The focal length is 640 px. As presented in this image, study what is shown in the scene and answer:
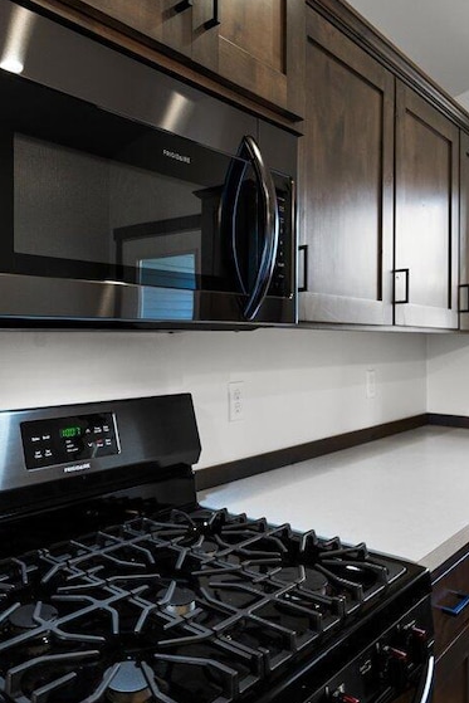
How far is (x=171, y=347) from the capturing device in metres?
1.59

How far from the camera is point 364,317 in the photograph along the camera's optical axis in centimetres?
176

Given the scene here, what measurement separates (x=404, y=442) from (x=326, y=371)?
55 centimetres

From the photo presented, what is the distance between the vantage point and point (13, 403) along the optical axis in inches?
47.8

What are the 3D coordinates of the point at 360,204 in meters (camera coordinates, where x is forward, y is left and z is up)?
(1.73, -0.33, 0.39)

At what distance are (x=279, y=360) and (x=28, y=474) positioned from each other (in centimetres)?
99

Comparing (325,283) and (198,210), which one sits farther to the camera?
(325,283)

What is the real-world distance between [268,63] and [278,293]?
0.45 meters

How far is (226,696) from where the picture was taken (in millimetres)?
747

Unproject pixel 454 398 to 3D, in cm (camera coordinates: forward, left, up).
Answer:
(299, -98, -21)

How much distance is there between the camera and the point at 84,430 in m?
1.29

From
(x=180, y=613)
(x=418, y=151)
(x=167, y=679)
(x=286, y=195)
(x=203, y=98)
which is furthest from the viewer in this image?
(x=418, y=151)

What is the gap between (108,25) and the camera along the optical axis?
942 millimetres

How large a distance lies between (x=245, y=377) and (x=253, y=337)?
121 mm

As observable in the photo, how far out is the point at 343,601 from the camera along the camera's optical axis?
3.34ft

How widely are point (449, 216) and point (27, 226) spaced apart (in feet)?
6.02

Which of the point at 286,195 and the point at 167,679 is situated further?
the point at 286,195

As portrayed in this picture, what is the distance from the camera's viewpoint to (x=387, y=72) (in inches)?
73.5

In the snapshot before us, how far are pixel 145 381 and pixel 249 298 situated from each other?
459 mm

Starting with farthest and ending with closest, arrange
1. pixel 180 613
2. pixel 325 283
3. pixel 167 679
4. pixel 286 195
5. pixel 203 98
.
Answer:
pixel 325 283 → pixel 286 195 → pixel 203 98 → pixel 180 613 → pixel 167 679

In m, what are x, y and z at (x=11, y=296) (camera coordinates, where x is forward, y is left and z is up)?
(0.81, 0.29, 0.07)

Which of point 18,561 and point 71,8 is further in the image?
point 18,561

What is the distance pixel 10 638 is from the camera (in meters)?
0.84
